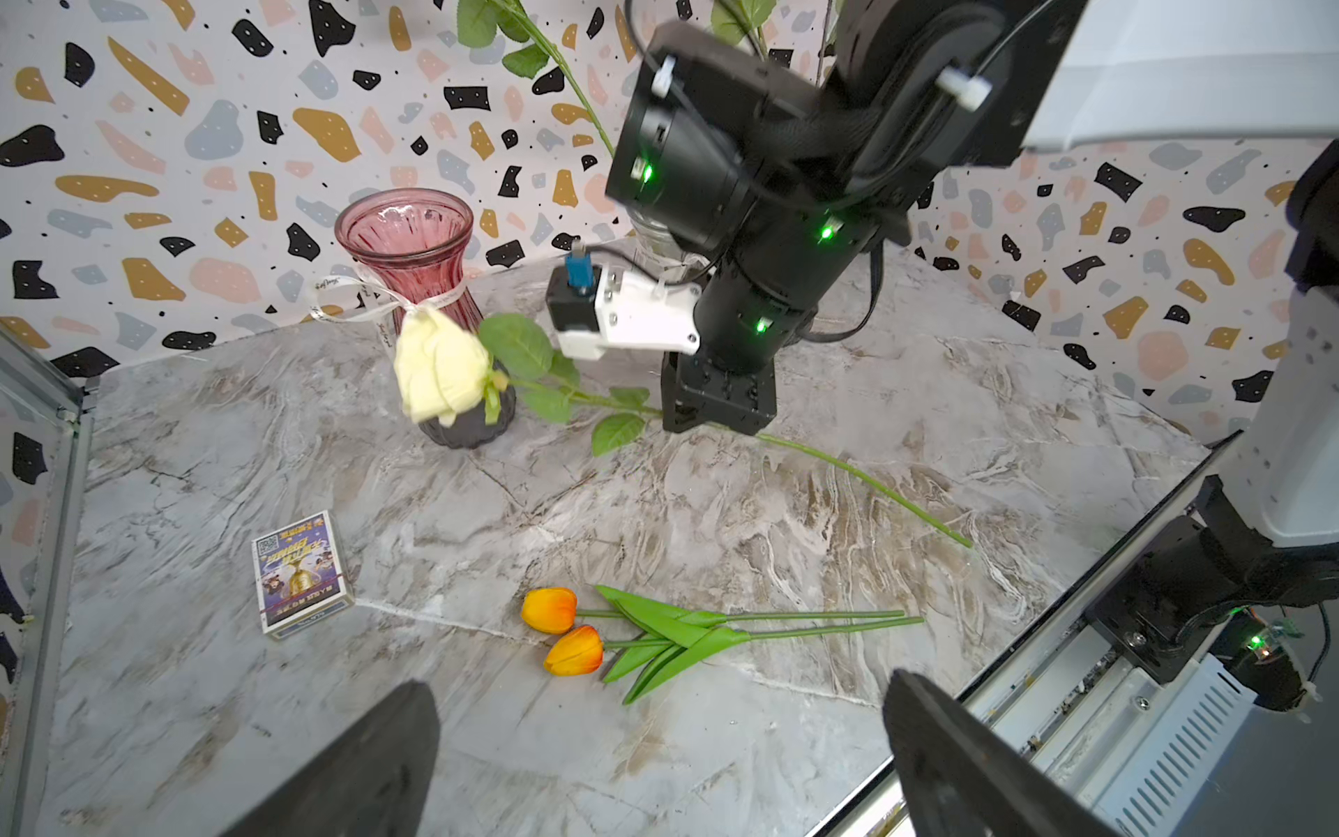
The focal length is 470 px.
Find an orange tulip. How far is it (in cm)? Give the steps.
Location: (579, 652)
Endpoints: (546, 669), (601, 641)
Size in the image = √((601 - 546)² + (669 - 641)²) = 62 px
Physical size ≈ 4.4 cm
Depth = focal length × physical size / size in the image = 470 × 4.4 / 62 = 33.4 cm
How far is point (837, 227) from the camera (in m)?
0.190
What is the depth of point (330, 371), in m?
0.548
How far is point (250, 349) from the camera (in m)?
0.561
